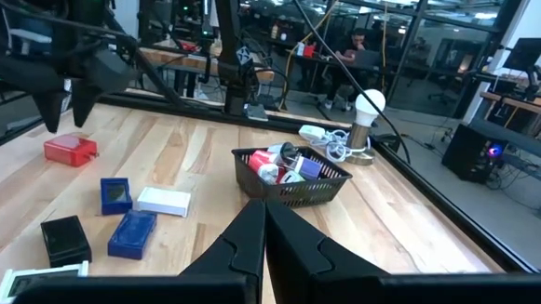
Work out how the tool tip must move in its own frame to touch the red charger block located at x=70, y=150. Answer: Shift 261 mm left, 76 mm down and 321 mm forward.
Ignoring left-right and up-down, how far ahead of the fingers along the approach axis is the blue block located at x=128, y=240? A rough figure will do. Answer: About 164 mm.
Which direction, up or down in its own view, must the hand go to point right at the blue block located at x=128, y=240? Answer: That's a move down.
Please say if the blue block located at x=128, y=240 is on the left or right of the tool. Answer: Easy: left.
